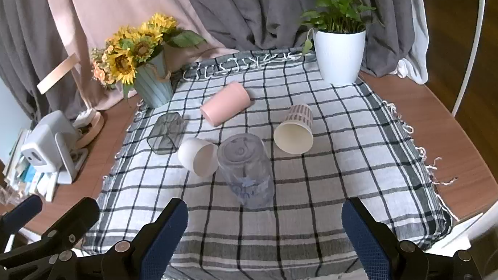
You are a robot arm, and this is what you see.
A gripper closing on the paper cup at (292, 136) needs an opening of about 6.5 centimeters.
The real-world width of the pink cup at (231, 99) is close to 6.7 centimeters.
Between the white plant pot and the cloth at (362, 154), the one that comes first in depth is the cloth.
